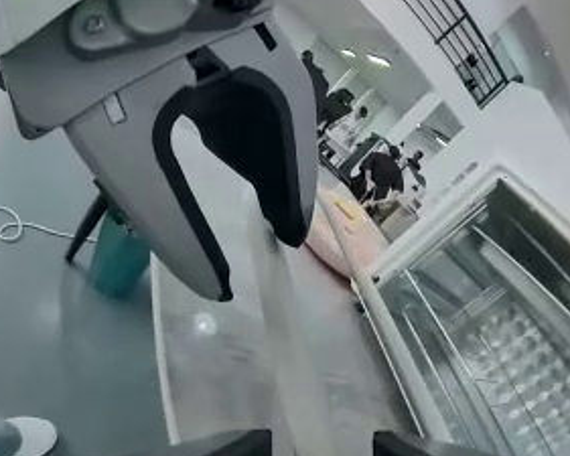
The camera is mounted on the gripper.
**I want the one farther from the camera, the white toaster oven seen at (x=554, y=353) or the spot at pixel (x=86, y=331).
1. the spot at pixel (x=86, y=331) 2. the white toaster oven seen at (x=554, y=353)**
1

